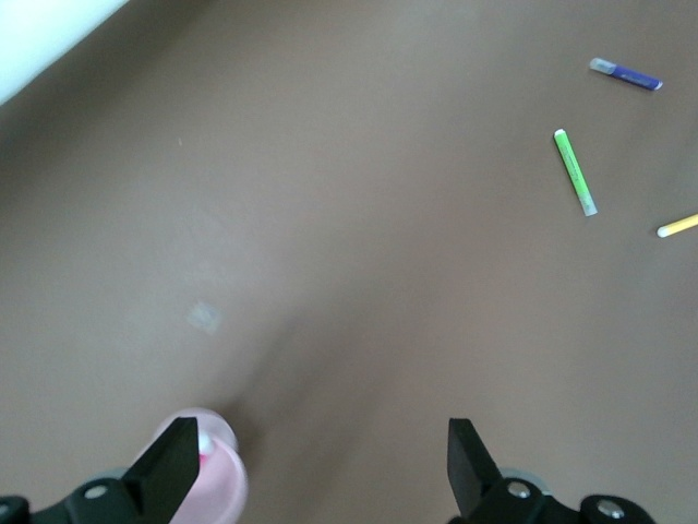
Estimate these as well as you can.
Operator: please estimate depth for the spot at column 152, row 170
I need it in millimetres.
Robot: about 448 millimetres
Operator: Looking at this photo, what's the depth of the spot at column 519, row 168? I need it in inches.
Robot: about 22.9 inches
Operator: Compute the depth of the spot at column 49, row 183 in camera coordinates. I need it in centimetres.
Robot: about 41.9 centimetres
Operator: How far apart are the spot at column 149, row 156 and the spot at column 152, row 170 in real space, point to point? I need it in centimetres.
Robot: about 1.6 centimetres
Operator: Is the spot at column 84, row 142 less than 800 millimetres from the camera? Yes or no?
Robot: yes
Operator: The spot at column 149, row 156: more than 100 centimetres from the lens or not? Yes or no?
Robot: no
